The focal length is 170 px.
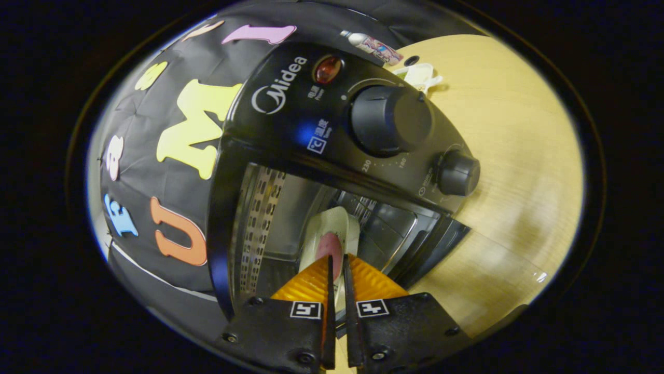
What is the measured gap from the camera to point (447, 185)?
93 millimetres

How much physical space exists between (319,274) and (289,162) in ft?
0.284

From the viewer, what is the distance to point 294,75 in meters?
0.048

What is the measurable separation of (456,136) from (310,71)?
0.106 meters

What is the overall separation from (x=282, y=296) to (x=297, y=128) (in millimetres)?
95

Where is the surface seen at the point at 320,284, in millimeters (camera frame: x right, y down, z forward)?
(-7, 66, 88)

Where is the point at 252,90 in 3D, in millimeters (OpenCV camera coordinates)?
(-29, -41, 46)

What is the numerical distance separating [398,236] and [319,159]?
13.6 centimetres

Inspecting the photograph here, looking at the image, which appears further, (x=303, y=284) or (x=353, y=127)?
(x=303, y=284)

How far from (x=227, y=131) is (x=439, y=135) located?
0.111 metres

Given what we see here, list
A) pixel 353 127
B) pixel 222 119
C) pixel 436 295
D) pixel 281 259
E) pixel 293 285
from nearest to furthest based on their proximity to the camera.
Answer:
pixel 353 127 → pixel 293 285 → pixel 436 295 → pixel 281 259 → pixel 222 119

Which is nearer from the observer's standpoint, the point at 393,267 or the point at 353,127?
the point at 353,127

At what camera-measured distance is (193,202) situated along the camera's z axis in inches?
16.45

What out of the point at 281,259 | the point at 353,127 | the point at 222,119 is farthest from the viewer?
the point at 222,119

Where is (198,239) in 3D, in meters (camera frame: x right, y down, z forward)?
(-0.491, 0.208, 0.444)

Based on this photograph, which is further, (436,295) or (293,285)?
(436,295)

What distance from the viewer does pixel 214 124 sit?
38.5 centimetres

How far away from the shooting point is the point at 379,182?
0.261 feet

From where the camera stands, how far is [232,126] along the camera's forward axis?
5.0 centimetres

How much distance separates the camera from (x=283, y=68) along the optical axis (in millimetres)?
45

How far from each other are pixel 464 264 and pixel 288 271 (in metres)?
0.300

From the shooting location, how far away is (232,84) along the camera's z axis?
0.356 m

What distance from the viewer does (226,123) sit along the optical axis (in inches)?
1.93
